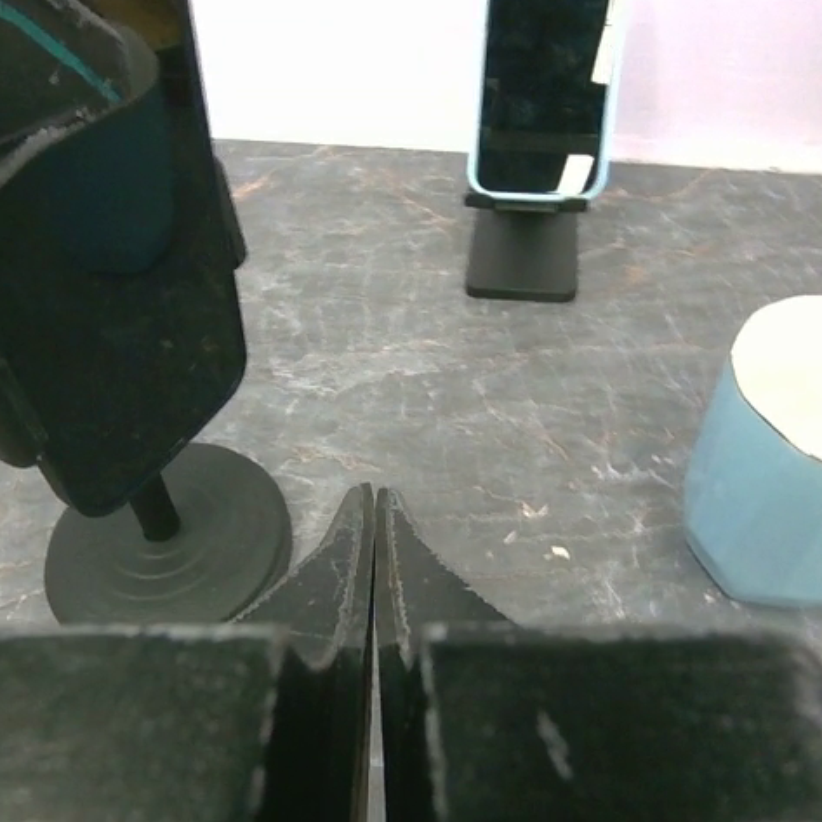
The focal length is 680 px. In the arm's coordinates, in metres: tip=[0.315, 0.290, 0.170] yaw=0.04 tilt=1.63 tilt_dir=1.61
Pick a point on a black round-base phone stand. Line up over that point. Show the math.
Black round-base phone stand: at (202, 539)
Spot straight below the gripper: (419, 741)
Error right in the image ~ -0.095 m
Error up in the image ~ 0.084 m
Image right, in the arm's axes = (cos(yaw), sin(yaw)) = (cos(0.04), sin(0.04)) = (0.999, 0.040)
Image up, in the arm's axes = (-sin(yaw), cos(yaw)) = (-0.040, 0.999)
Move = error right * image right + error up * image up = -0.095 * (0.999, 0.040) + 0.084 * (-0.040, 0.999) = (-0.098, 0.080) m
New position = tip + move = (0.315, 0.290) + (-0.098, 0.080) = (0.217, 0.370) m
Length of the move = sqrt((-0.098)**2 + 0.080**2) = 0.127 m
Lined up before the move (within 0.02 m)? 0.127 >= 0.02, so no
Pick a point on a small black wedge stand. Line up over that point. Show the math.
Small black wedge stand: at (522, 242)
Spot straight below the gripper: (419, 741)
Error right in the image ~ 0.081 m
Error up in the image ~ 0.304 m
Image right, in the arm's axes = (cos(yaw), sin(yaw)) = (cos(0.04), sin(0.04)) = (0.999, 0.040)
Image up, in the arm's axes = (-sin(yaw), cos(yaw)) = (-0.040, 0.999)
Move = error right * image right + error up * image up = 0.081 * (0.999, 0.040) + 0.304 * (-0.040, 0.999) = (0.069, 0.307) m
New position = tip + move = (0.315, 0.290) + (0.069, 0.307) = (0.384, 0.597) m
Length of the move = sqrt(0.069**2 + 0.307**2) = 0.315 m
Lined up before the move (within 0.02 m)? 0.315 >= 0.02, so no
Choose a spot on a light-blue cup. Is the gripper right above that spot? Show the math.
Light-blue cup: at (789, 525)
Spot straight below the gripper: (419, 741)
Error right in the image ~ 0.131 m
Error up in the image ~ 0.041 m
Image right, in the arm's axes = (cos(yaw), sin(yaw)) = (cos(0.04), sin(0.04)) = (0.999, 0.040)
Image up, in the arm's axes = (-sin(yaw), cos(yaw)) = (-0.040, 0.999)
Move = error right * image right + error up * image up = 0.131 * (0.999, 0.040) + 0.041 * (-0.040, 0.999) = (0.129, 0.046) m
New position = tip + move = (0.315, 0.290) + (0.129, 0.046) = (0.444, 0.336) m
Length of the move = sqrt(0.129**2 + 0.046**2) = 0.137 m
Lined up (within 0.02 m)? 0.137 >= 0.02, so no
